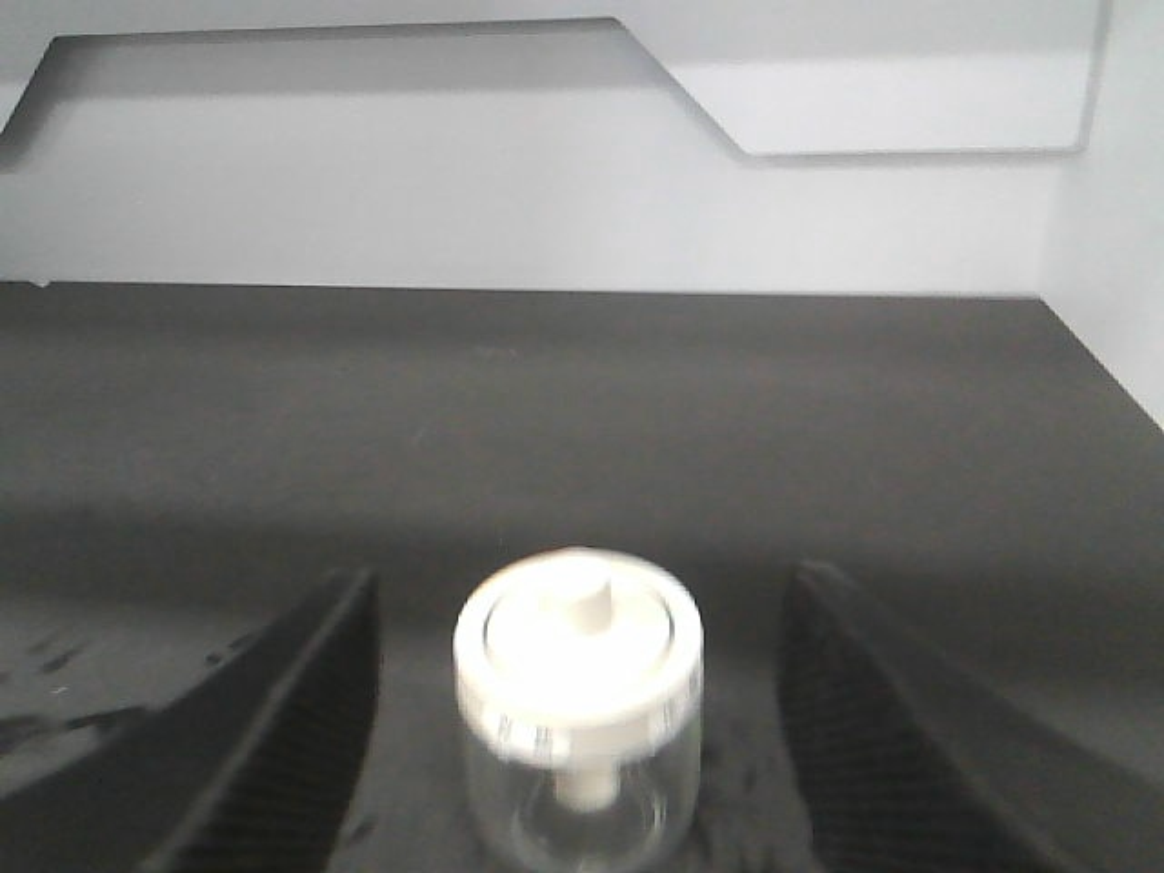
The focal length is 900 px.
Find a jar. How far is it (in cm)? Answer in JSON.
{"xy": [575, 641], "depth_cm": 28.0}
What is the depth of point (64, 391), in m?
0.681
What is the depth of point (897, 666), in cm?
8.9
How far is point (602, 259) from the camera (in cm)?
84.1
